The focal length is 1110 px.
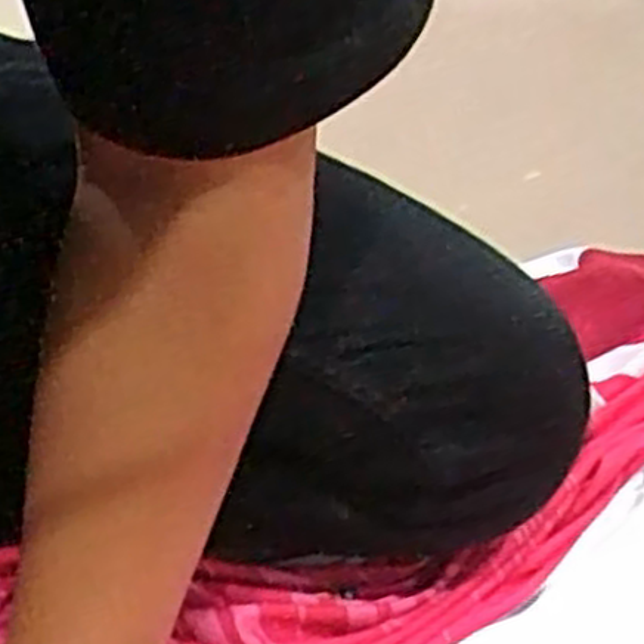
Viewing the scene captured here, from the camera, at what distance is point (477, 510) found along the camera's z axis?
447 mm

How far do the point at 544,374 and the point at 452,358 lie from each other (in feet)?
0.123

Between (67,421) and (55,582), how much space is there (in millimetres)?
54

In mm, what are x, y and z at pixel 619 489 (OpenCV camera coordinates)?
(146, 82, 561)

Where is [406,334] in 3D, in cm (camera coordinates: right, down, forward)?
(3.6, 0.5, 47.6)

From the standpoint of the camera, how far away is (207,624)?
0.469 metres

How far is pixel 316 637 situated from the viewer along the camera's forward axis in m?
0.474

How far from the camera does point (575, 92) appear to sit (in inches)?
54.37

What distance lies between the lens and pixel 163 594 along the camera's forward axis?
1.256 ft

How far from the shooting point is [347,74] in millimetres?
346

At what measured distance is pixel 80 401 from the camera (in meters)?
0.368

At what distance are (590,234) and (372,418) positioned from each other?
0.962 metres

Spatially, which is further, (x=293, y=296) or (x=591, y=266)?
(x=591, y=266)

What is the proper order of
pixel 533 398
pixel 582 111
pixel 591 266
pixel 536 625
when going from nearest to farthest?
pixel 533 398 < pixel 536 625 < pixel 591 266 < pixel 582 111

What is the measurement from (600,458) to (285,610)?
0.184 meters

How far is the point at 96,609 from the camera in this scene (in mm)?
368

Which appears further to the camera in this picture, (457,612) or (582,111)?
(582,111)

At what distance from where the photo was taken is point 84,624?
1.209 feet

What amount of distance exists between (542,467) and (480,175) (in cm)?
103.9

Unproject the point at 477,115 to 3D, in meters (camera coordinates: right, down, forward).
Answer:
(0.201, -0.268, 1.455)

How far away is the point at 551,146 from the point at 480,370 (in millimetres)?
980

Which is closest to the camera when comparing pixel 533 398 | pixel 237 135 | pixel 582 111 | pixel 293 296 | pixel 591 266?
pixel 237 135
